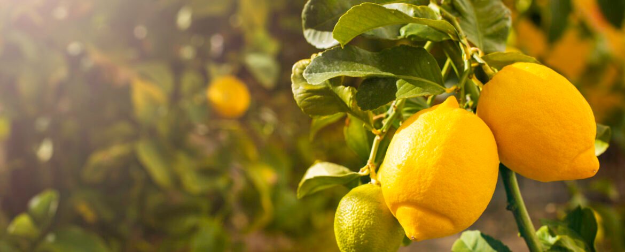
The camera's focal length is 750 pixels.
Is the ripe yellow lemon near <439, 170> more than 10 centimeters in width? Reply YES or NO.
NO
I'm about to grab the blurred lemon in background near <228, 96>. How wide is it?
Looks like 6.4 centimeters.
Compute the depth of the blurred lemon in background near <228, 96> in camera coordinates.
120.4 centimeters from the camera.
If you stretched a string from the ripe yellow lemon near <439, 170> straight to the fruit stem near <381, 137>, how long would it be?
Estimated: 8.0 centimeters.
